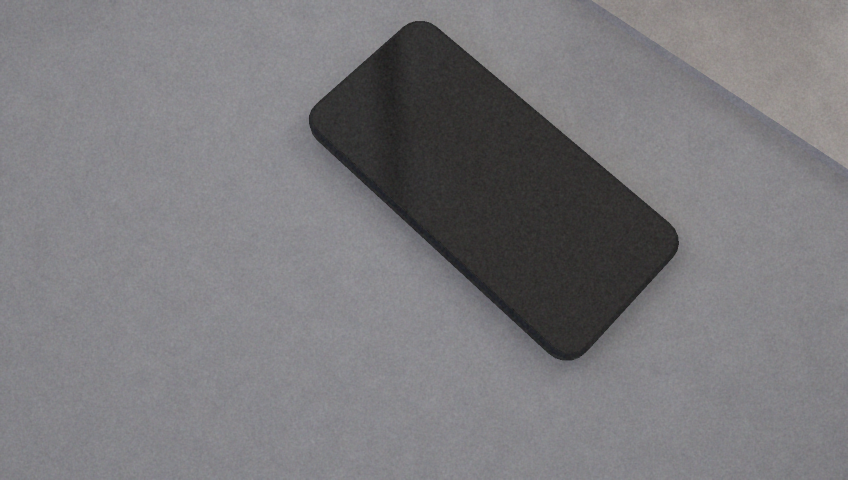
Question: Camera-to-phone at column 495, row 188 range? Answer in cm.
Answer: 34.8

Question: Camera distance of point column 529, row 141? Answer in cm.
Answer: 35.5

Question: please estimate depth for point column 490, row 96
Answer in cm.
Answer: 36.1

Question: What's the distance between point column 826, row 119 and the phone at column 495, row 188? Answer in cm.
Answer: 14.9

